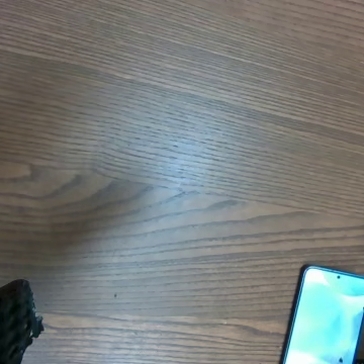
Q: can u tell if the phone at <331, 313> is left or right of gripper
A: right
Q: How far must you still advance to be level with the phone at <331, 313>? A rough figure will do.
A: 0.19m forward.
